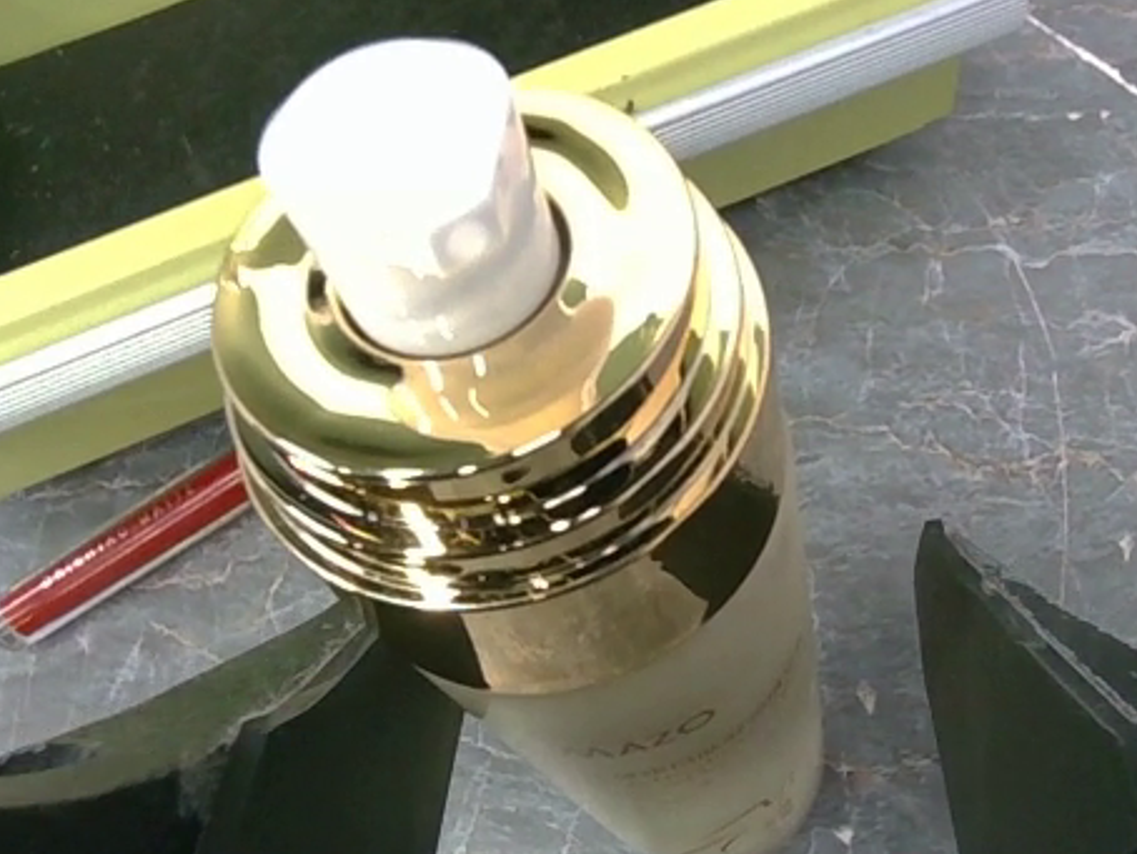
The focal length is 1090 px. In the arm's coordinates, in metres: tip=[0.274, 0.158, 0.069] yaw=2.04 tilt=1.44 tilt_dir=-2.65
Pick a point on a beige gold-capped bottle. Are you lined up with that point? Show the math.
Beige gold-capped bottle: pixel (494, 324)
Spot straight below the gripper: (694, 555)
Offset right in the picture ≈ -0.001 m
Offset up in the picture ≈ -0.022 m, after correcting for the viewing angle (in raw pixels, the point is above the landing spot)
Picture right, in the arm's axes = (cos(yaw), sin(yaw)) = (cos(2.04), sin(2.04)) = (-0.452, 0.892)
Picture up, in the arm's axes = (-sin(yaw), cos(yaw)) = (-0.892, -0.452)
Move = offset right × picture right + offset up × picture up = -0.001 × (-0.452, 0.892) + (-0.022) × (-0.892, -0.452) = (0.020, 0.009) m
Goal = tip + move = (0.274, 0.158) + (0.020, 0.009) = (0.294, 0.167) m
Distance to move = √(0.020² + 0.009²) = 0.022 m
Lined up (within 0.02 m)? 0.022 ≥ 0.02, so no
